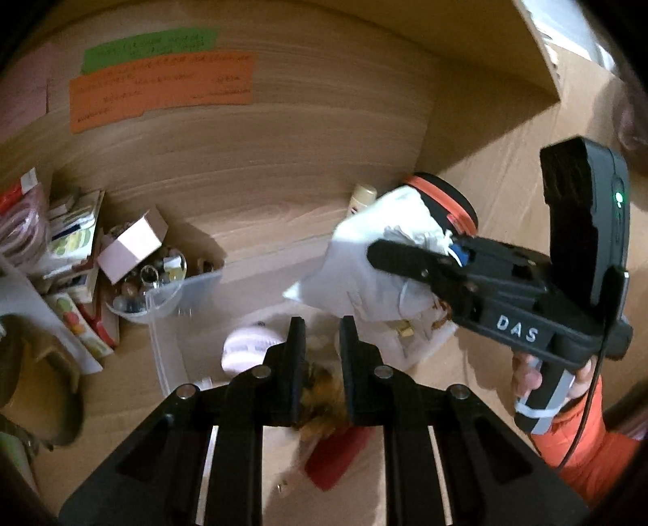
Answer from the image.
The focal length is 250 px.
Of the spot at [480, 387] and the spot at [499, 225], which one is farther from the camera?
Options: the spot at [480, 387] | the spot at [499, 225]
the spot at [499, 225]
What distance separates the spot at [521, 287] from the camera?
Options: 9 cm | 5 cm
9 cm
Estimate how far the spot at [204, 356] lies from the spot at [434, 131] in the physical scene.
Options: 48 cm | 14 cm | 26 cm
48 cm
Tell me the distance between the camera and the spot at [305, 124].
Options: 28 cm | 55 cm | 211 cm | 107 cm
28 cm
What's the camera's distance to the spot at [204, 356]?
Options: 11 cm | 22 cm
22 cm
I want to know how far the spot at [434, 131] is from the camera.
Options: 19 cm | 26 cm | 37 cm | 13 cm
37 cm
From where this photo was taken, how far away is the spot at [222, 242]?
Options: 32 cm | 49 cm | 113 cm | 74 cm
32 cm
